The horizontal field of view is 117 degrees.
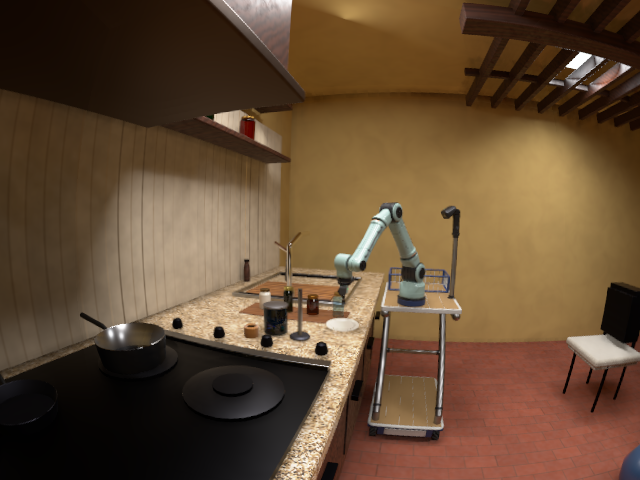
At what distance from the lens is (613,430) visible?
1.26 metres

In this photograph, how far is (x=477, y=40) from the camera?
2.00 m

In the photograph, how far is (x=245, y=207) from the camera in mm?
2458

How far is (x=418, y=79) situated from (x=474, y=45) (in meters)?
0.92

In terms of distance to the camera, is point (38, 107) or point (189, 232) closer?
point (38, 107)

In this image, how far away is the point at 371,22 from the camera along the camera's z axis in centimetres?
198.5

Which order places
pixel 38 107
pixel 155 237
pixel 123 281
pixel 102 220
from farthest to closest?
pixel 155 237, pixel 123 281, pixel 102 220, pixel 38 107

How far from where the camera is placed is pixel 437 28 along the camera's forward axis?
6.391 ft

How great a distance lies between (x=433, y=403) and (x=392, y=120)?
117.98 inches

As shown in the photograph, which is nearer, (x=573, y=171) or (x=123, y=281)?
(x=123, y=281)

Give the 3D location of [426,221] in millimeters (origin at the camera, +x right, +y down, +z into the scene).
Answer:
(1220, -212, 3432)

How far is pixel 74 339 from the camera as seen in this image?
965 millimetres

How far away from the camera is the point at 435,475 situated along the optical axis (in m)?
1.38

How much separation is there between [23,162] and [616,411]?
3937mm

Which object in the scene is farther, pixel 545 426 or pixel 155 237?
pixel 545 426

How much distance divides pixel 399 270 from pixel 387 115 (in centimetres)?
184.1

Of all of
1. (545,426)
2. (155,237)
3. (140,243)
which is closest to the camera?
(140,243)

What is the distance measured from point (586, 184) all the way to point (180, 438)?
14.568 feet

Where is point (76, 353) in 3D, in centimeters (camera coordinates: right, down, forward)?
(-90.9, 42.4, 86.3)

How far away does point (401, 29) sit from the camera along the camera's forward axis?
6.698 feet

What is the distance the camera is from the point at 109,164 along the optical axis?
45.13 inches

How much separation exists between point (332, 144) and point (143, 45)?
125.51 inches

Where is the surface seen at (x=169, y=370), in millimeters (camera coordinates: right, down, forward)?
(-491, 426, 877)
